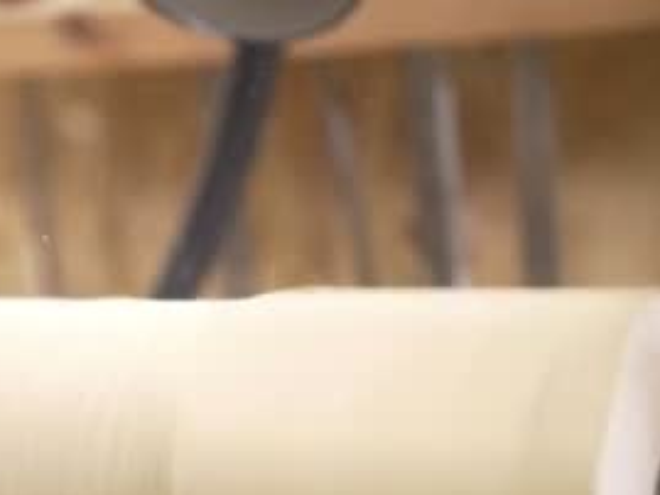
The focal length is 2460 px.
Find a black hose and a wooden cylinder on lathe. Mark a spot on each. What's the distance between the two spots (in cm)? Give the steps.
Black hose: at (222, 167), depth ~ 98.4 cm
Wooden cylinder on lathe: at (310, 459), depth ~ 62.9 cm
Difference across the image ~ 11.1 cm
Depth difference = 98.4 - 62.9 = 35.5 cm
Total distance = sqrt(difference across the image**2 + depth difference**2) = sqrt(11.1**2 + 35.5**2) = 37.2 cm
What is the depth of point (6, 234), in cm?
124.7
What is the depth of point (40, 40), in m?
1.14
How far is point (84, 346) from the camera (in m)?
0.68
